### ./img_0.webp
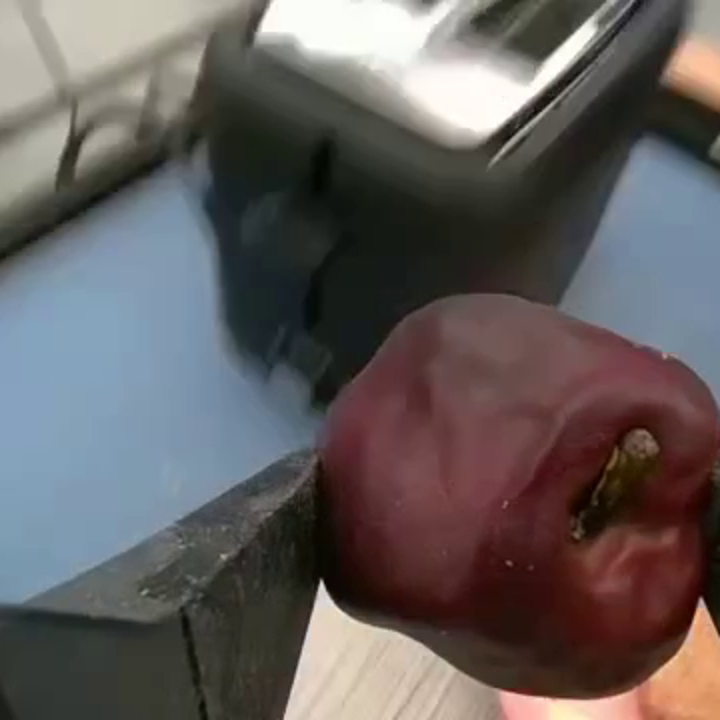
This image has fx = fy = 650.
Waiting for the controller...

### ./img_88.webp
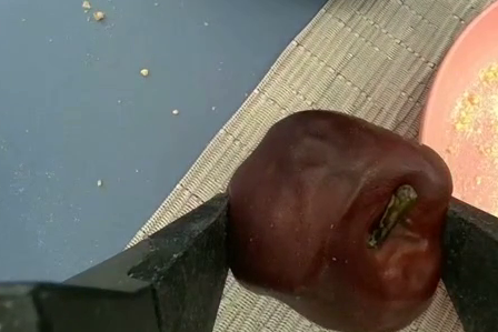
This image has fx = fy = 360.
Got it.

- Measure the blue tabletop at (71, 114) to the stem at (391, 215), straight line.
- 131 mm
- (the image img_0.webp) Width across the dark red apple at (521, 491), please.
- 57 mm
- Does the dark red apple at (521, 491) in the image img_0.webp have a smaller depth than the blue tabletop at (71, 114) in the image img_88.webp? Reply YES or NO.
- YES
